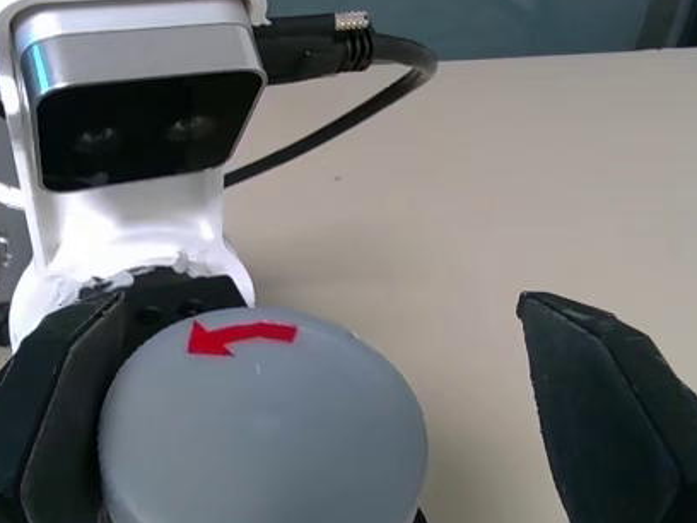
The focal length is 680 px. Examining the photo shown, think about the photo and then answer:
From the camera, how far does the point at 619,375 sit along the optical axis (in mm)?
98

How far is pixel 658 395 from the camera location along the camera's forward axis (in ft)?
0.306

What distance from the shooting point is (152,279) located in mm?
172

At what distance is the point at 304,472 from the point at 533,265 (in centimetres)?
35.5

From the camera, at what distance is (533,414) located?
0.338 m

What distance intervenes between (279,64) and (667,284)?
0.332m

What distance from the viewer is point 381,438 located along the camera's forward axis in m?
0.107

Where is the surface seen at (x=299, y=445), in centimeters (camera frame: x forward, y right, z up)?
(10.2, -0.8, -2.8)

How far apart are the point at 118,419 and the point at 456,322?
30.4cm

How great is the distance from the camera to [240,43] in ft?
0.461

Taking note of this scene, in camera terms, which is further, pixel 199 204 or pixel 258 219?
pixel 258 219

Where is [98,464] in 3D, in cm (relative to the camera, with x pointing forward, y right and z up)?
(9.8, -3.8, -3.1)

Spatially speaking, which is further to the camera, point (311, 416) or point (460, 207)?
point (460, 207)

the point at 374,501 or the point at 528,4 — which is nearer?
the point at 374,501

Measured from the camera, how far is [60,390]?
88 millimetres

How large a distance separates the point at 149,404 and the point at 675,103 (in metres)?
0.644

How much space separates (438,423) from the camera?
33.0 centimetres

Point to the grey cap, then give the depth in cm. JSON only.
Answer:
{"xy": [265, 452], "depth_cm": 10.0}
